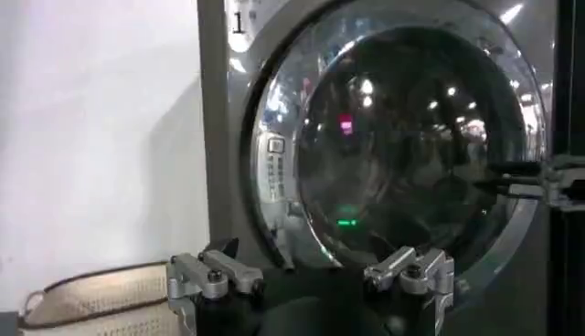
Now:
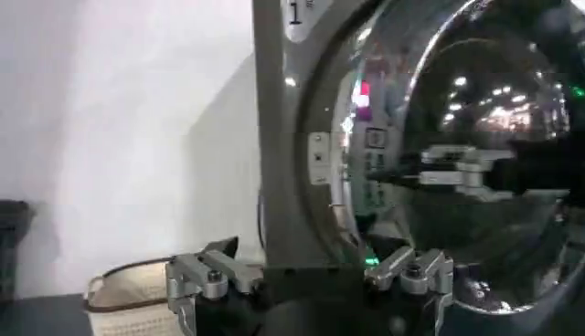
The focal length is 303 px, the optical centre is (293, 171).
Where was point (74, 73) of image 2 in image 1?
[19, 74]
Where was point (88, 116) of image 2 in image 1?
[35, 120]
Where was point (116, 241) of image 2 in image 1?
[65, 252]
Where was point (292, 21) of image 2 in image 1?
[235, 30]
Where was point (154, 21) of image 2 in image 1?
[111, 24]
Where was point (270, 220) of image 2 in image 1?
[215, 226]
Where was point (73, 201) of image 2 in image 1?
[15, 210]
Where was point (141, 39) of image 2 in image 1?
[96, 42]
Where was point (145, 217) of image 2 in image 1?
[98, 227]
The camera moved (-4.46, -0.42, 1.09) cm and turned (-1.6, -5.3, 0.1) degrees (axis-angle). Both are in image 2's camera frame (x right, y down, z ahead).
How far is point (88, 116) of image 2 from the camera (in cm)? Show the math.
Match in image 1: (35, 120)
Lens distortion: small
Corrected for the turn = (35, 120) rotated by (1.6, 5.3, -0.1) degrees = (79, 116)
Disparity in x = 79 - 88 = -9 px, too small to triangulate
Depth ~ 120.9 cm
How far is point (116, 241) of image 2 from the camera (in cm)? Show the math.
Match in image 1: (65, 252)
Lens distortion: small
Corrected for the turn = (65, 252) rotated by (1.6, 5.3, -0.1) degrees = (108, 239)
Disparity in x = 108 - 116 = -8 px, too small to triangulate
Depth ~ 123.8 cm
